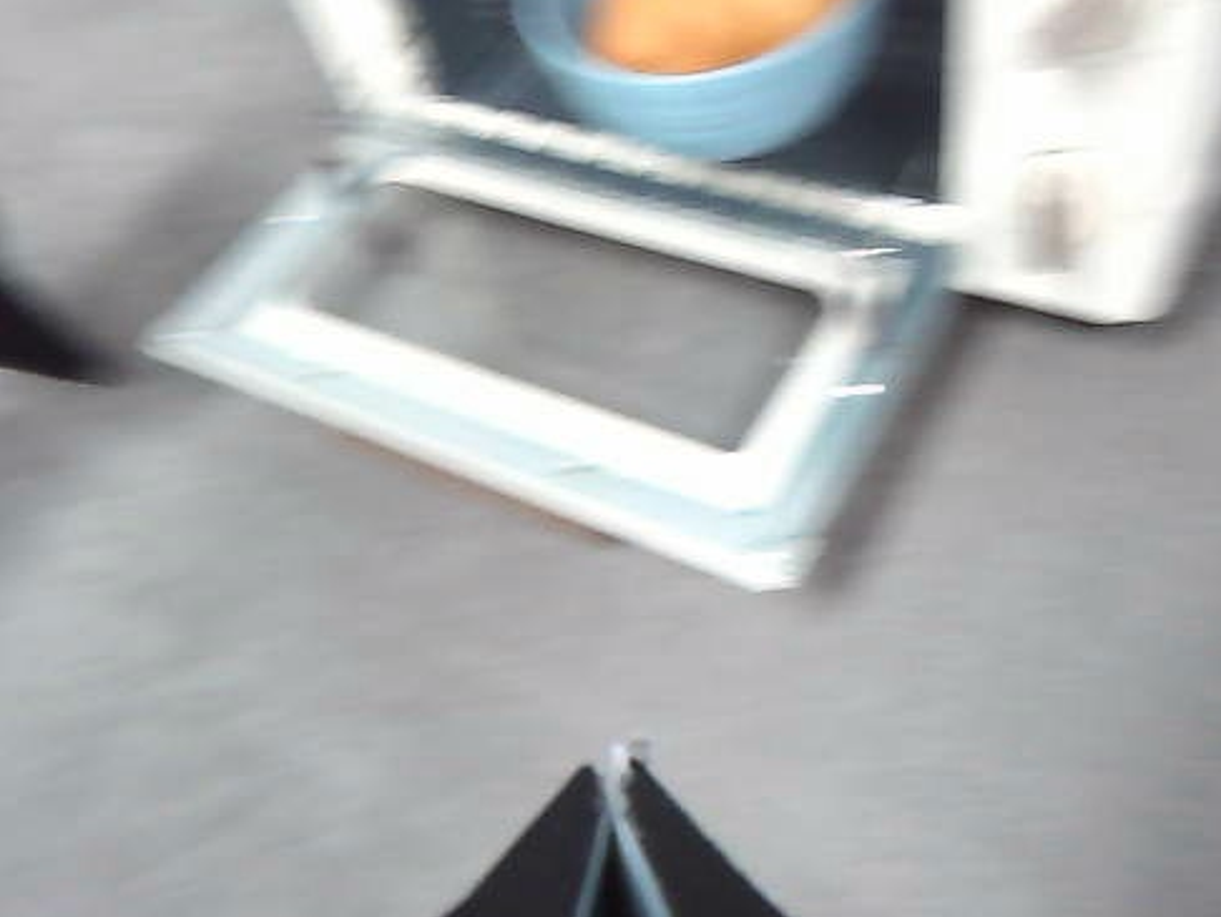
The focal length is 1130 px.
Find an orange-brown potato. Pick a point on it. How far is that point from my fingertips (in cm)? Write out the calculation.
Where the fingertips would meet: at (619, 790), depth ≈ 13.4 cm
Orange-brown potato: at (717, 11), depth ≈ 36.9 cm
Forward = object depth − fingertip depth = 36.9 − 13.4 = 23.5 cm
Right of the fingertips ≈ 3.1 cm
Down from the fingertips ≈ -20.8 cm
Total distance = √(forward² + right² + down²) = √(23.5² + 3.1² + (-20.8)²) = 31.5 cm
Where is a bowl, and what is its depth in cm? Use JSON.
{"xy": [717, 96], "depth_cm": 36.5}
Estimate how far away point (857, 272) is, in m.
0.453
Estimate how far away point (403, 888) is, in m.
0.382
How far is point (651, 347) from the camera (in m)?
0.491
